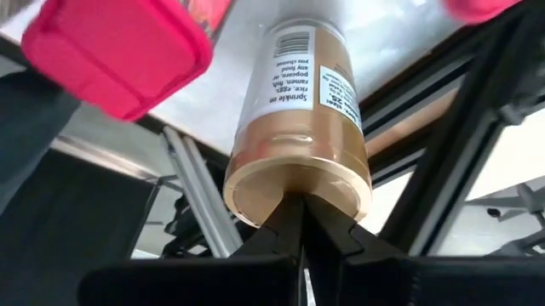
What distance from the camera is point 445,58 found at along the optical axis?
0.522 feet

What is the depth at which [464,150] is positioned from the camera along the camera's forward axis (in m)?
0.127

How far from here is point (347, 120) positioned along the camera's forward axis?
0.106 metres

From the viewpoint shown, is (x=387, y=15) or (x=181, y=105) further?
(x=181, y=105)

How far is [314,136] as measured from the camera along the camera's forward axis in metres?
0.094

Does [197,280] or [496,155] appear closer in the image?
[197,280]

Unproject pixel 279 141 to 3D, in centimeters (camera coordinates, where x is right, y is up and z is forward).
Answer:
(0.1, 0.4, 9.4)

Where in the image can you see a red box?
[119,51]

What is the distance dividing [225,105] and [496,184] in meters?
0.250

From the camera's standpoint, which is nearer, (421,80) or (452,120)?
(452,120)

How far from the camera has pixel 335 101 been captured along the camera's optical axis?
0.356 feet

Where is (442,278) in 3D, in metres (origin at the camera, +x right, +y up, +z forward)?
(0.021, -0.016, 0.035)

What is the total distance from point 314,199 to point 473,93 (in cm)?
10.0

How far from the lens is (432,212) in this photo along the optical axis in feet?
0.415

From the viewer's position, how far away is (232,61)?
16.9 cm

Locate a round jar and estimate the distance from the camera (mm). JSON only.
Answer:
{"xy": [297, 127], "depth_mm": 97}

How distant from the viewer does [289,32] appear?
13.6 centimetres

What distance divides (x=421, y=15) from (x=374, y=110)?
0.204 ft

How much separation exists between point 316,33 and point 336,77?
0.031 metres
